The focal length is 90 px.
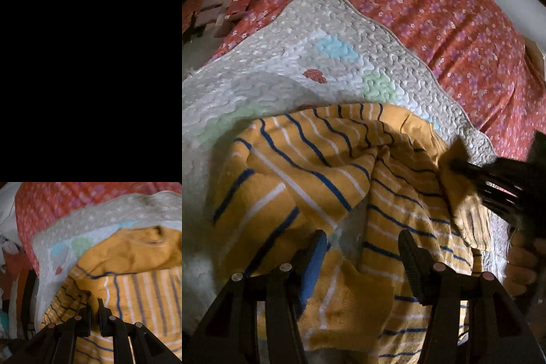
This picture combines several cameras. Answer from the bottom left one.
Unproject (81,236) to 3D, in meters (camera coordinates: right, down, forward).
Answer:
(-0.034, -0.135, 0.297)

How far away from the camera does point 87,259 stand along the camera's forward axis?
0.801 feet

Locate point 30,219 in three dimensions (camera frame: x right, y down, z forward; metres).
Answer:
(-0.319, -0.288, 0.303)

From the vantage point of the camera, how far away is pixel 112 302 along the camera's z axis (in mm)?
142

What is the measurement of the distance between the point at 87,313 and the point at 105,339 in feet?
0.29

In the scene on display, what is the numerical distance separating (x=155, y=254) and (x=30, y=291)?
5.591 ft

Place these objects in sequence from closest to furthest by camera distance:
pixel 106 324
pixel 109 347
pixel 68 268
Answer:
pixel 106 324
pixel 109 347
pixel 68 268

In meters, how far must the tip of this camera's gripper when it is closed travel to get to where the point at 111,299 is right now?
0.04

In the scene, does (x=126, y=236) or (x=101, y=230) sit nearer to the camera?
(x=126, y=236)

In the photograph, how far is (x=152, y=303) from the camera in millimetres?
118

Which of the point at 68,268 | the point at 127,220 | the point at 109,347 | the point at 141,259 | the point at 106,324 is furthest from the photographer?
the point at 68,268

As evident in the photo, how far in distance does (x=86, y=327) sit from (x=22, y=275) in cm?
153.8

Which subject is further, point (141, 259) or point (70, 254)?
point (70, 254)

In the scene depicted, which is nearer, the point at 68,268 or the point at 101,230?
the point at 101,230

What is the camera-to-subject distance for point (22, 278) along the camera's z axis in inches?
43.08

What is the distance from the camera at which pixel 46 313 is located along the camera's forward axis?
25.1 centimetres

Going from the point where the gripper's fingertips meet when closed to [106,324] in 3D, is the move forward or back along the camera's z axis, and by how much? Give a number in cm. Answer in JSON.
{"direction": "back", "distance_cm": 5.6}

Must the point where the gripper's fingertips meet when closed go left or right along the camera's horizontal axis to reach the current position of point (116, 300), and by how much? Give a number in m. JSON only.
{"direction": "right", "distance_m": 0.042}

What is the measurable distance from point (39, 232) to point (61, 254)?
185mm

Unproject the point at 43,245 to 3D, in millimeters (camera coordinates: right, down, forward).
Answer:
(-247, -149, 380)

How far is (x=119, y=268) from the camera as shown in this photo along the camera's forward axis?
191mm

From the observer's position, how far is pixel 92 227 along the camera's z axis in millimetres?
267

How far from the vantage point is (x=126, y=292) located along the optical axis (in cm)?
14.7

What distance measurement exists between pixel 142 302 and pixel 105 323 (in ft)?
0.32

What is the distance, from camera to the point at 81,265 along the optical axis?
0.822ft

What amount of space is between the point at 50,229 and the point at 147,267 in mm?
392

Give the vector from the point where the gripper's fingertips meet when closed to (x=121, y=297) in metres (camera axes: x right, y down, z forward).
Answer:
(0.052, 0.001, 0.017)
